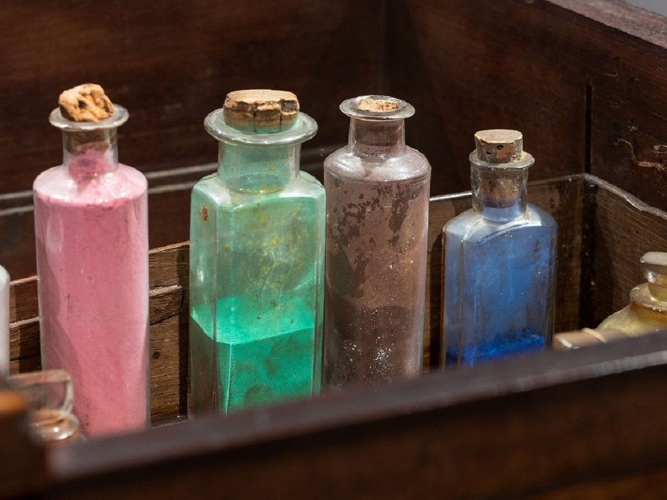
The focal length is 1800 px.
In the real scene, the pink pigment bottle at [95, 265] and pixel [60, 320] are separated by 0.021 m, point to point.
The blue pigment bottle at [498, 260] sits 0.550 m from the camera.
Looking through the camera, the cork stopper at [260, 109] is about 0.510 m away.
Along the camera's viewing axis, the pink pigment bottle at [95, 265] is 0.498 m out.
